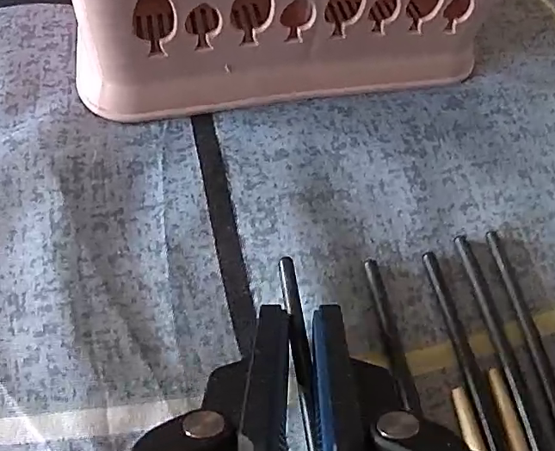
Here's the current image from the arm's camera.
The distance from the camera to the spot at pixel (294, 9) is 14.5 centimetres.
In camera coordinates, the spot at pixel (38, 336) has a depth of 12.5 centimetres.
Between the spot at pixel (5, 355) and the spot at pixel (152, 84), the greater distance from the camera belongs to the spot at pixel (152, 84).
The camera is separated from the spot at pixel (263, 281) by 14.0 centimetres.
